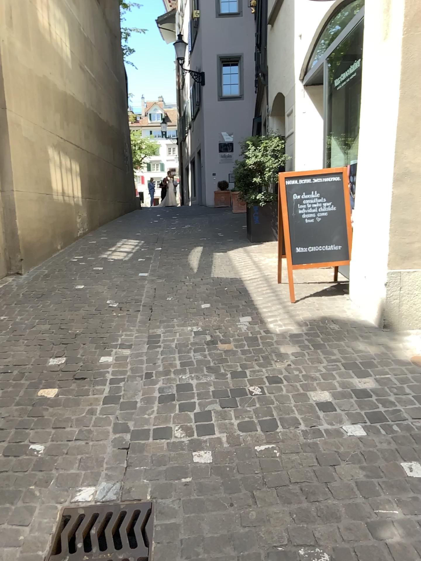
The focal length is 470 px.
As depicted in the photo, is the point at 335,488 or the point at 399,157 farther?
the point at 399,157

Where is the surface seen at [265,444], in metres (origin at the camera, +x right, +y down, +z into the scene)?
(0.26, 0.81, 2.28)

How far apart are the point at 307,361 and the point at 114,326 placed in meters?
1.63

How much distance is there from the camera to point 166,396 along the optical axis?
2.75m

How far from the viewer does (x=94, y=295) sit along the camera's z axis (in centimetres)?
468

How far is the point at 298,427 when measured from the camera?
2.41 meters

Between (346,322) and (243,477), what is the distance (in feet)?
6.49

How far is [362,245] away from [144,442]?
2284mm

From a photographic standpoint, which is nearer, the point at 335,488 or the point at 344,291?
the point at 335,488

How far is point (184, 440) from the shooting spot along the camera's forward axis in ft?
7.68

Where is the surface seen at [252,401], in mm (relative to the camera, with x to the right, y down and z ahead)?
(232, 695, 2670)

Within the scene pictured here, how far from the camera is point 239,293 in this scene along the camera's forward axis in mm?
4652

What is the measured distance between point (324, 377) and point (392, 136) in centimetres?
180

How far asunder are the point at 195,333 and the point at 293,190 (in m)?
2.03

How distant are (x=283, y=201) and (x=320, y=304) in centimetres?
103

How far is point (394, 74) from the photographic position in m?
3.31

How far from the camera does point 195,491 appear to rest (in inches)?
79.1

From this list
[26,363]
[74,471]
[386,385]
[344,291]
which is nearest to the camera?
[74,471]

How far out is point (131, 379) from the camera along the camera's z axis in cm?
297

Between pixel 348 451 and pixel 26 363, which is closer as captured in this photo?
pixel 348 451

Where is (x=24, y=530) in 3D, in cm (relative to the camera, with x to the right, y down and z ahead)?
(-72, 97, 181)

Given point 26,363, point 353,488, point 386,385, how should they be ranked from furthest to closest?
point 26,363, point 386,385, point 353,488

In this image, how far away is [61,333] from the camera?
3.71 meters
